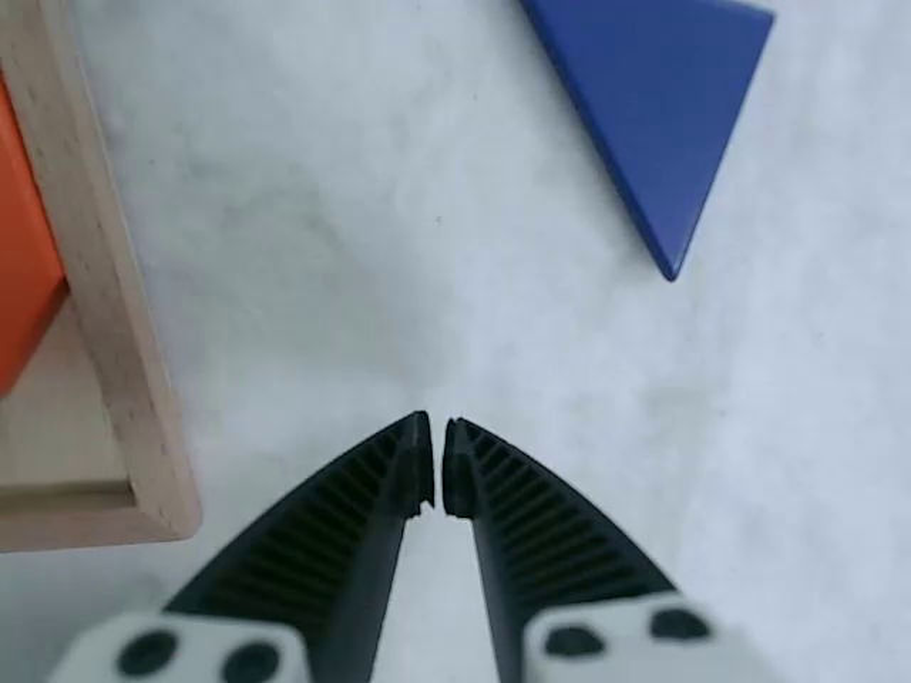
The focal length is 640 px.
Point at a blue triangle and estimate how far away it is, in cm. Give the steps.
Position in the image: (655, 86)
Edges: (593, 141), (761, 55)
Span in pixels = √((761 - 593)² + (141 - 55)²) = 189 px
Actual span ≈ 3.1 cm
Depth = focal length · actual span / span in pixels = 640 · 3.1 / 189 = 10.5 cm
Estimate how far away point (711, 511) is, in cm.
14.6
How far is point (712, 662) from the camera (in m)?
0.07
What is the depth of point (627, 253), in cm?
12.6
